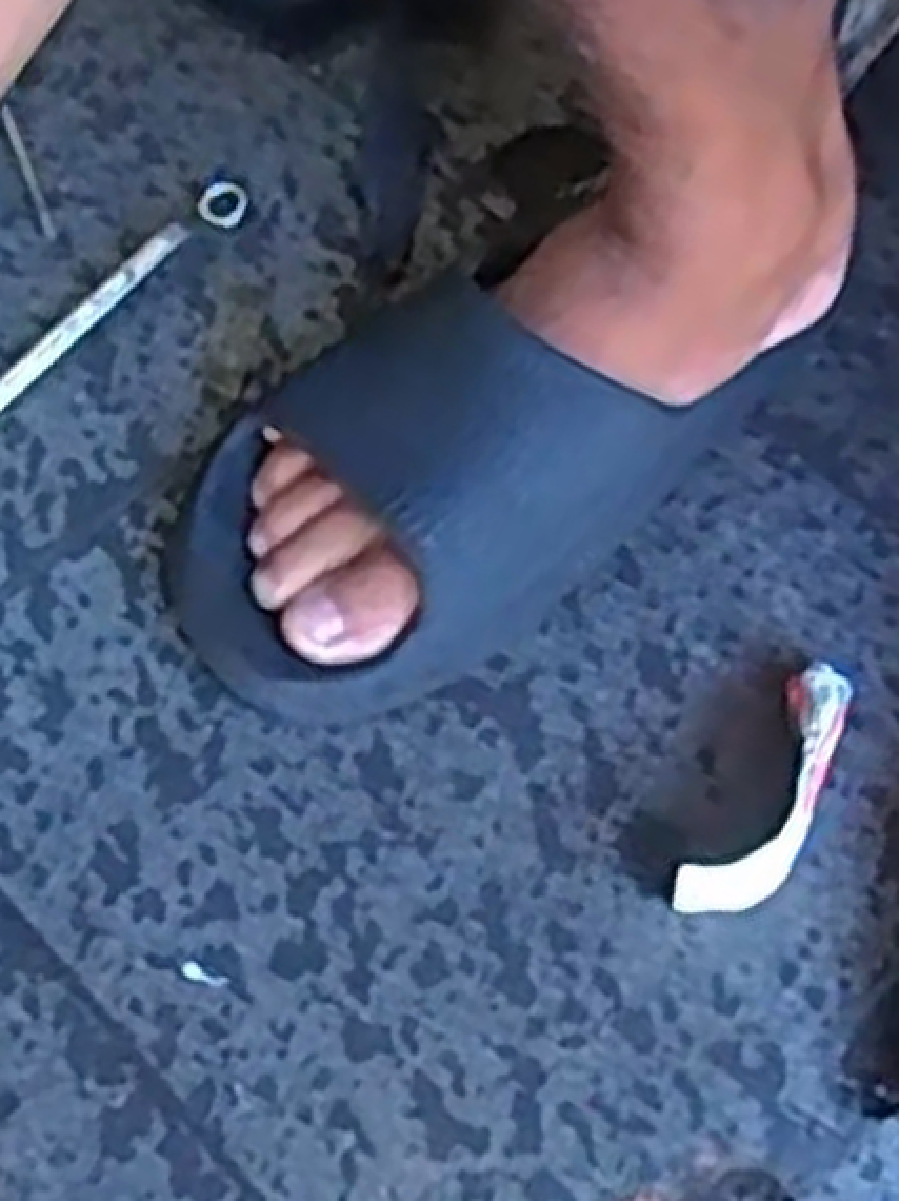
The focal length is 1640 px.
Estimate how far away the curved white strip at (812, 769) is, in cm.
49.5
